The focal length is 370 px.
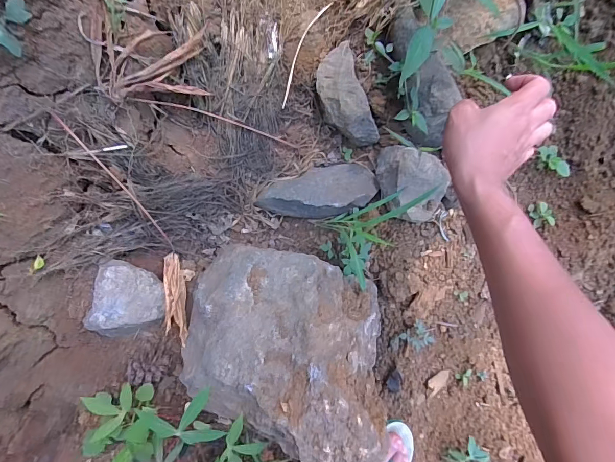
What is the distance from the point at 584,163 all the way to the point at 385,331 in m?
0.420

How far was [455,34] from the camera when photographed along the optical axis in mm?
545

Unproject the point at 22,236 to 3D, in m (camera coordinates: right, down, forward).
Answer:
(-0.323, 0.007, 0.416)

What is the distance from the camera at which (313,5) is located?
531mm

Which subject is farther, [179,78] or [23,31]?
[179,78]

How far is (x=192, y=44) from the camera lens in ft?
1.478

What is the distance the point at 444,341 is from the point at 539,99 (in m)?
0.388

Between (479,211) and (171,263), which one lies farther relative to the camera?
(171,263)

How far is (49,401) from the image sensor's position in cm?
49.7

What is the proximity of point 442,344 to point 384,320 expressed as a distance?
11.0 cm

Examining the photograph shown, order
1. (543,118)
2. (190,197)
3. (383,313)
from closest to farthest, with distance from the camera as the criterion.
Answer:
(543,118), (190,197), (383,313)

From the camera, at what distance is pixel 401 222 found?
23.44 inches

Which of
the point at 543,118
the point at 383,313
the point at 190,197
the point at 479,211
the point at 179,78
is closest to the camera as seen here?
the point at 479,211

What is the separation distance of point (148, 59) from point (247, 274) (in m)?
0.285

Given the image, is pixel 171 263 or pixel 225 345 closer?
pixel 225 345

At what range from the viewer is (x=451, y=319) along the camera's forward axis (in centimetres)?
61.0

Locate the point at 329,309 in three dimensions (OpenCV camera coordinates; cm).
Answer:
(2.6, 9.5, 44.2)

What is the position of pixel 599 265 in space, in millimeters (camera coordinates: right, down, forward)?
(507, 60, 635)

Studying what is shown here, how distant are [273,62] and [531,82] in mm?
326

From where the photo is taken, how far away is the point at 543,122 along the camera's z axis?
38.5 centimetres

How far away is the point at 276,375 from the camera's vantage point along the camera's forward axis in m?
0.417

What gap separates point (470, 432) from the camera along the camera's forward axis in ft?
1.936

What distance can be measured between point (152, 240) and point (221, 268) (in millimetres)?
124
